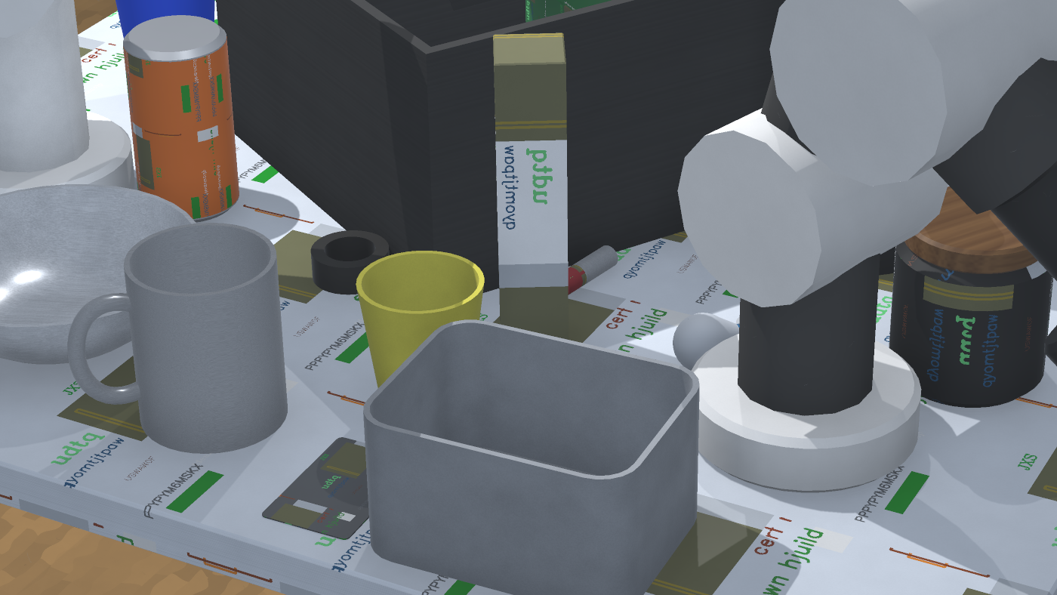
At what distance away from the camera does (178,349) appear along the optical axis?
4.584 ft

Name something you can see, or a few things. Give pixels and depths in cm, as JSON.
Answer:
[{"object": "card", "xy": [328, 493], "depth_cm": 139.2}, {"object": "box", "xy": [531, 181], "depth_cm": 145.2}]

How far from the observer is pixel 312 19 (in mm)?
1610

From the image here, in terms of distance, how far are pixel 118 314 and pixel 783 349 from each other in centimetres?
38.2

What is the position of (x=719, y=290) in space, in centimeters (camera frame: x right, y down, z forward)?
(11.8, -0.4, 158.0)

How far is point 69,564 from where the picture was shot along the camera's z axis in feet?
8.377

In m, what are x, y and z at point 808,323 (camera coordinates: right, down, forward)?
(0.149, 0.014, 1.360)

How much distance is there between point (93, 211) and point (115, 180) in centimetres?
7.5

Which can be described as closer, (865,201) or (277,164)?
(865,201)

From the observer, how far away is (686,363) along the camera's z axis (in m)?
1.483

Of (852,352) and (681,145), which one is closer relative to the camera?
(852,352)

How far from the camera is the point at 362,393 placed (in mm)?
1482

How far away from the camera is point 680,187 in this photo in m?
1.358

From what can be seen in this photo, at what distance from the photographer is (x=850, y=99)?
1121mm

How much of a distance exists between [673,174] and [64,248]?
385mm

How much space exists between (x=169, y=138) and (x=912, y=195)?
1.710 feet

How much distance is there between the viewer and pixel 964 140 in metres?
1.112

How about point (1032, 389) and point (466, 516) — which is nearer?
point (466, 516)
